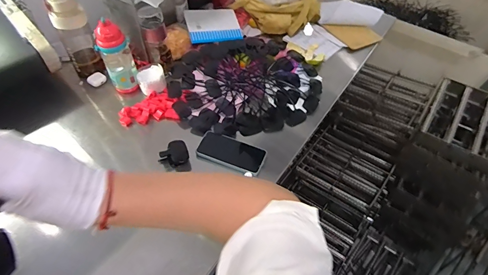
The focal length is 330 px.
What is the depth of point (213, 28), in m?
1.006
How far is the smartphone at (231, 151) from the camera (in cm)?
78.6
